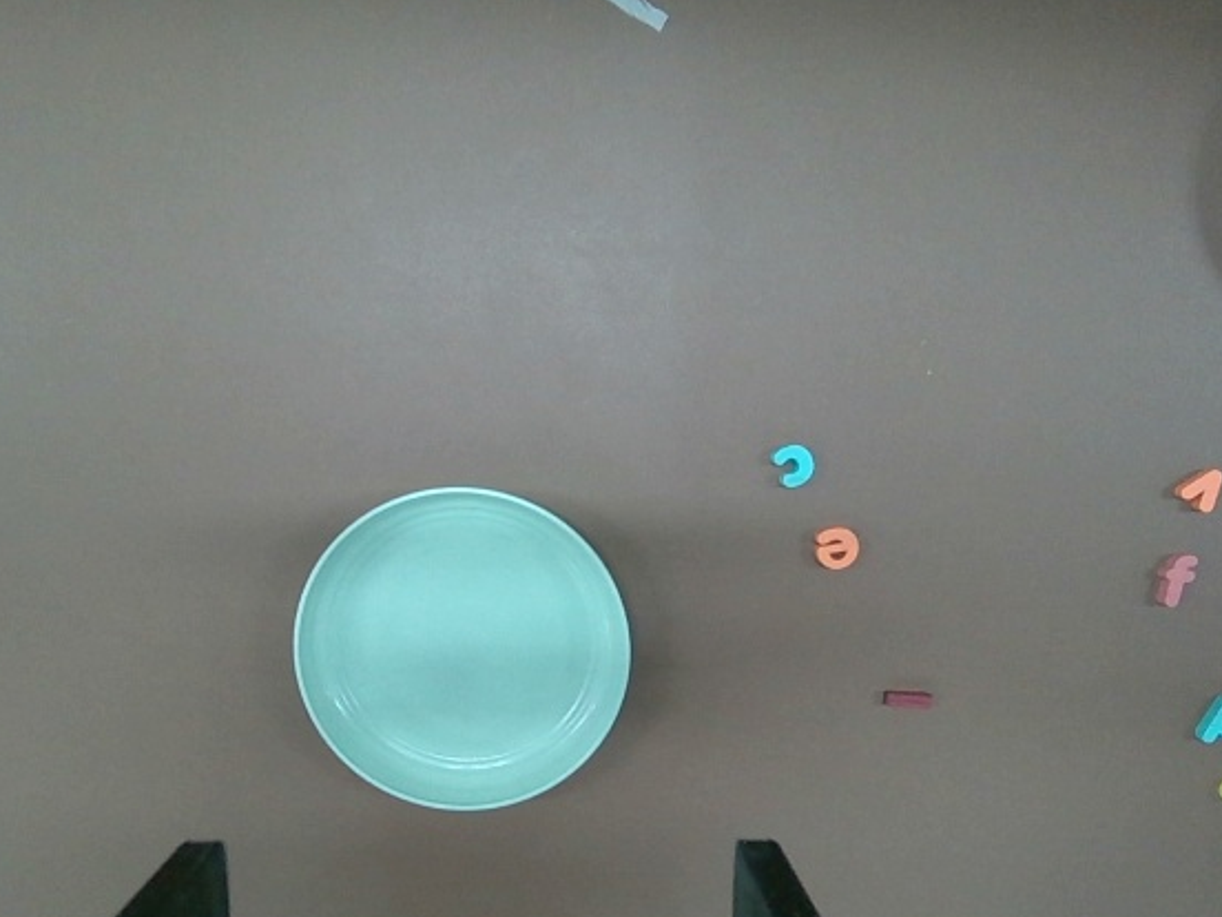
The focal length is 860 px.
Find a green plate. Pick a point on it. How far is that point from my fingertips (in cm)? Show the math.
Where the fingertips would meet: pixel (484, 859), depth ≈ 16.4 cm
Green plate: pixel (459, 619), depth ≈ 52.2 cm
Forward = object depth − fingertip depth = 52.2 − 16.4 = 35.8 cm
Right of the fingertips ≈ -3.8 cm
Down from the fingertips ≈ -1.1 cm
Distance = √(forward² + right² + down²) = √(35.8² + (-3.8)² + (-1.1)²) = 36.0 cm
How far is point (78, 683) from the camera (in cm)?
53.6
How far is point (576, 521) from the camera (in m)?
0.516
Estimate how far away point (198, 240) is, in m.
0.488
